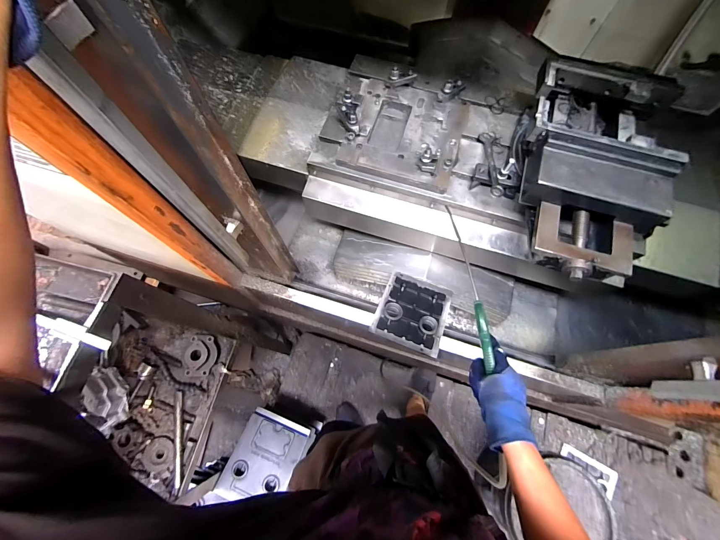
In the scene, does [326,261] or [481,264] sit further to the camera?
[326,261]

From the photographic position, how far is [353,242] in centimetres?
113.3

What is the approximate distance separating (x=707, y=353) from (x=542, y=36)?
4.498ft

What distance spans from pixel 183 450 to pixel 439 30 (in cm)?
186.7

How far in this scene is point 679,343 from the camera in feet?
1.893

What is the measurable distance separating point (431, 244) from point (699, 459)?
780 millimetres

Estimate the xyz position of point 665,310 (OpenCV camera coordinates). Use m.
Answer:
(1.144, 0.152, 1.162)

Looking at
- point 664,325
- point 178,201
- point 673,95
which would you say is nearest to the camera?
point 178,201

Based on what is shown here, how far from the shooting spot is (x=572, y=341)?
43.48 inches

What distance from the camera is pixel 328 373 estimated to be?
1.341 meters

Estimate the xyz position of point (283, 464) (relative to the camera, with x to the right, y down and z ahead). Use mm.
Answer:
(-247, 628, 1000)

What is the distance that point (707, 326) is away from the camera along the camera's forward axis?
1133mm

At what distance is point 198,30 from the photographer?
50.79 inches

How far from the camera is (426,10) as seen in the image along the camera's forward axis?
1364 mm

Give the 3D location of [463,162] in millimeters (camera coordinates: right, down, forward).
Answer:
(306, -320, 921)

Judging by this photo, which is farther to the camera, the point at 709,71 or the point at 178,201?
the point at 709,71

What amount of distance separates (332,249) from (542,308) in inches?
32.87

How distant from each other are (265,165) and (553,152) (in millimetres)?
812

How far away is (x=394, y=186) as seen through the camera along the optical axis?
0.907m

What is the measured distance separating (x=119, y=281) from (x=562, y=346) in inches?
50.15

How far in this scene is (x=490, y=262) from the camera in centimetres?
108.9

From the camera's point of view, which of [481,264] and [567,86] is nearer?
[567,86]

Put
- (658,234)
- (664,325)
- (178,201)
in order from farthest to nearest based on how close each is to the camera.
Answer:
(664,325) → (658,234) → (178,201)
